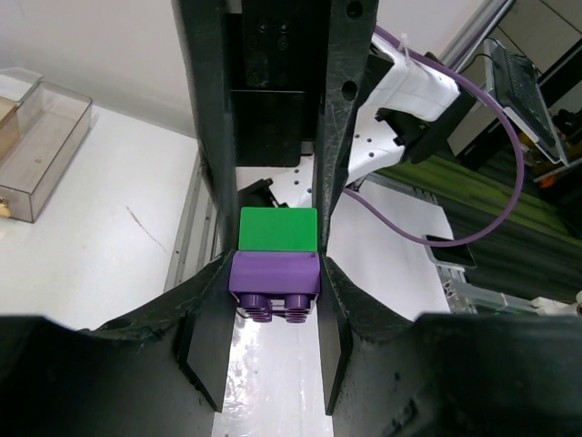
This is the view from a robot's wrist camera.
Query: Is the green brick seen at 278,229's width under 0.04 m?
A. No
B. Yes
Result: B
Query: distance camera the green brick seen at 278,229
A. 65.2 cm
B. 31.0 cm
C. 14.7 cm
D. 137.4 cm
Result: C
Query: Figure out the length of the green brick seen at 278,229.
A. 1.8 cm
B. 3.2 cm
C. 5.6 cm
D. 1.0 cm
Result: B
